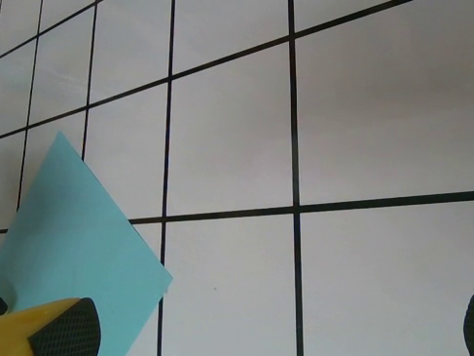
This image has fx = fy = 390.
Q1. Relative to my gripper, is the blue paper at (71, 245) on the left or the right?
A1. left

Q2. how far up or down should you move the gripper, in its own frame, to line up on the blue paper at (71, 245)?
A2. down 115 millimetres

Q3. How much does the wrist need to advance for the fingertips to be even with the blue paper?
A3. ~180 millimetres

